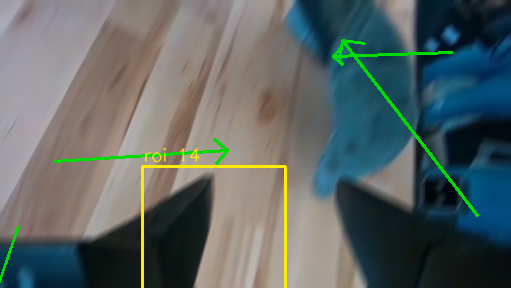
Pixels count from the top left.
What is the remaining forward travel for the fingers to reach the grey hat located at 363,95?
about 10.5 centimetres
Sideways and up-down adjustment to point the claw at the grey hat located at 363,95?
7.2 centimetres to the right / 2.4 centimetres up
